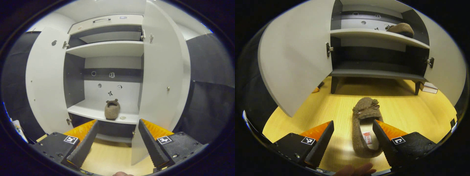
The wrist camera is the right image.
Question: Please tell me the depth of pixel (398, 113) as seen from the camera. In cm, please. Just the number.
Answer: 23.9

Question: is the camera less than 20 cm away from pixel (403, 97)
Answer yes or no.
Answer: No

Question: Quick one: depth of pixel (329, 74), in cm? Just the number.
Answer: 29.1

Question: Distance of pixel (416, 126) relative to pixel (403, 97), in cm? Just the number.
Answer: 18.6

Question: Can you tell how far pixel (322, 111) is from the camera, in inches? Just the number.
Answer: 10.5

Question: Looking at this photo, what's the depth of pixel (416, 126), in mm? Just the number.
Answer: 169

